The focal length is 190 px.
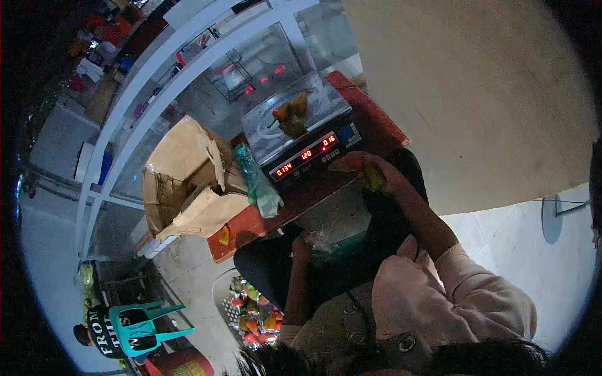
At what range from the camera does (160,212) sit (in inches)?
22.94

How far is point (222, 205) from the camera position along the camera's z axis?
20.56 inches

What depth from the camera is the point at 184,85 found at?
0.491 metres

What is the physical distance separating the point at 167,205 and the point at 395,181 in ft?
2.694

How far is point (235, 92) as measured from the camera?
10.471 feet

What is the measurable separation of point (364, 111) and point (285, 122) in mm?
289

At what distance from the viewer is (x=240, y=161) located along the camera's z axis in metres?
0.627

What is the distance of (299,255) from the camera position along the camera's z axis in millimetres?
515

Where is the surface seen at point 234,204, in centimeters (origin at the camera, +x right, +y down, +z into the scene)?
(-23.3, 6.2, 56.4)

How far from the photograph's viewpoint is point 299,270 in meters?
0.473

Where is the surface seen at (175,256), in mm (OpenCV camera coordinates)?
(-1172, 627, 1296)

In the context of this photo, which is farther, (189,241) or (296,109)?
(189,241)

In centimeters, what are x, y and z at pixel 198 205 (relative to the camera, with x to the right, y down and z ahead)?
(-30.2, 5.8, 46.2)

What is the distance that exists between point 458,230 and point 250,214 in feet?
3.433

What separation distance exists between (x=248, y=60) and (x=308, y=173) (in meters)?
3.477

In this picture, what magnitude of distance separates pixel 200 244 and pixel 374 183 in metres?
1.439

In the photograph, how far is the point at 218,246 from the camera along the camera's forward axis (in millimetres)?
677

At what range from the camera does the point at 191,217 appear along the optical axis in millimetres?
482

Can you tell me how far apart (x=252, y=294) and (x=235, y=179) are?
0.500 m
